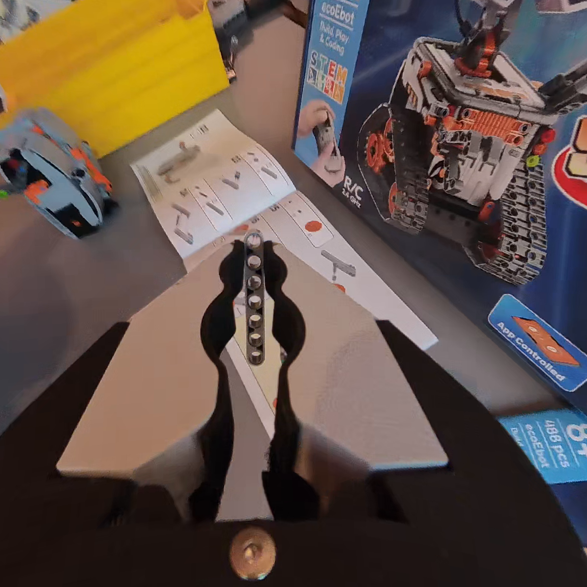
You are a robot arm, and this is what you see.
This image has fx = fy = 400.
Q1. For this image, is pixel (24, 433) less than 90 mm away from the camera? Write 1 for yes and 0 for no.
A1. 1

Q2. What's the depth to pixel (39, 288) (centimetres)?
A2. about 38.6 cm

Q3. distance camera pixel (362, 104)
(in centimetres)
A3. about 26.9 cm

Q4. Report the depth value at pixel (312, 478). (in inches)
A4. about 2.9 in

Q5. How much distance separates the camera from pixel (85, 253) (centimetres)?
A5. about 39.6 cm

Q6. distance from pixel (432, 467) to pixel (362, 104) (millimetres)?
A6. about 256 mm

